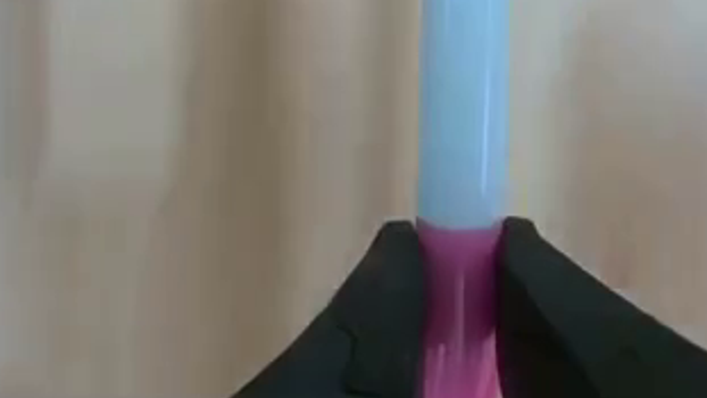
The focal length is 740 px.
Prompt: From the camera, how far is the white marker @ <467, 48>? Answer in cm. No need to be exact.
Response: 9 centimetres

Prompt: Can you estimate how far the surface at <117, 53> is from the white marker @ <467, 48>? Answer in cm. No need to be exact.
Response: 11 centimetres

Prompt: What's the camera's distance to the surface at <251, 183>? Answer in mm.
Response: 173 millimetres

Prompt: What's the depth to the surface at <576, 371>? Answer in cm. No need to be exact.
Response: 7 centimetres

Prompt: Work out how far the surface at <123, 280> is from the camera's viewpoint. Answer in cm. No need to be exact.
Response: 18 centimetres

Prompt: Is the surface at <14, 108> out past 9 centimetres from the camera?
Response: yes

